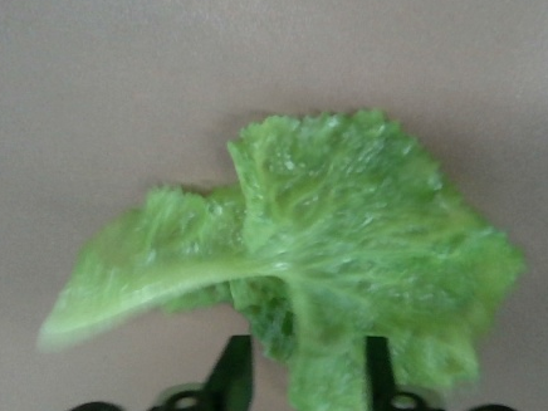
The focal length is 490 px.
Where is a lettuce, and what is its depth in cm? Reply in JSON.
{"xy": [346, 254], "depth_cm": 16.2}
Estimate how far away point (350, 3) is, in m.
0.164
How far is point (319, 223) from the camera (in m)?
0.162
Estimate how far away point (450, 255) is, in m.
0.165
